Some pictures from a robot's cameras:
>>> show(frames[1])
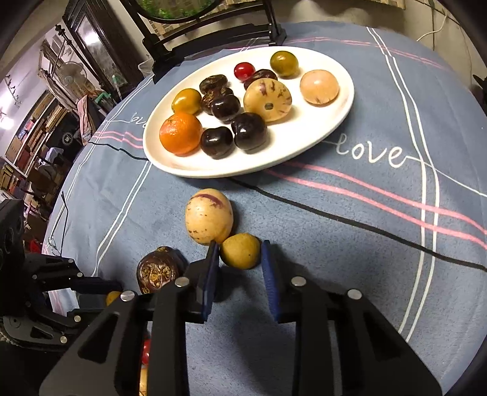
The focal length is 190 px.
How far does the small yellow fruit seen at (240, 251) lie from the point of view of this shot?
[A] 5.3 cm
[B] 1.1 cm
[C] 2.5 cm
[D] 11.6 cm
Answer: D
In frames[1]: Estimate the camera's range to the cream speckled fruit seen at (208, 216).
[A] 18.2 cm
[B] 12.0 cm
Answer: B
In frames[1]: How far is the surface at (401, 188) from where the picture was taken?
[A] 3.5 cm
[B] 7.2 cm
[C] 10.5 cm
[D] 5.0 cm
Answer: C
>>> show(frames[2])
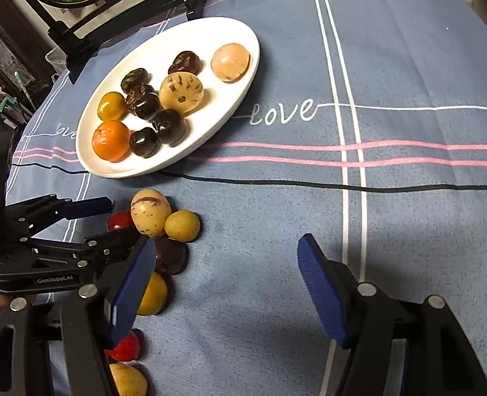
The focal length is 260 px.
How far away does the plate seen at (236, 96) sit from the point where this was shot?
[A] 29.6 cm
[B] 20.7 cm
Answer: B
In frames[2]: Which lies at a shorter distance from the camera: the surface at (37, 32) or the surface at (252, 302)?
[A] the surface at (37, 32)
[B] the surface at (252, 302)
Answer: B
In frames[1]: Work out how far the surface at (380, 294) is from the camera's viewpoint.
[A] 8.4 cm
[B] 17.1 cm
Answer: A
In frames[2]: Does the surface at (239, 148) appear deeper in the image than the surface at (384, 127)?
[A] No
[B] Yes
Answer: B
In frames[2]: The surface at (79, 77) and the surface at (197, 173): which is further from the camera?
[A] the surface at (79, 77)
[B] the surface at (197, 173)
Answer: A
